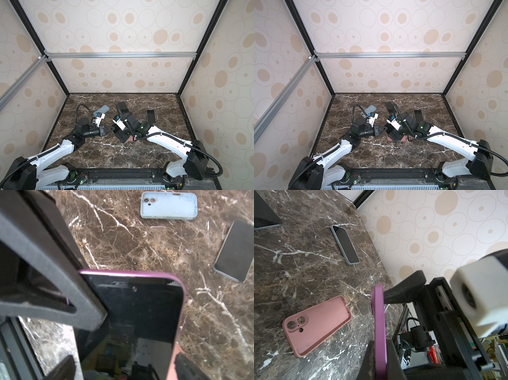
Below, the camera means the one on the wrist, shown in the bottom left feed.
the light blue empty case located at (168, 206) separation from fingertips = 378 mm
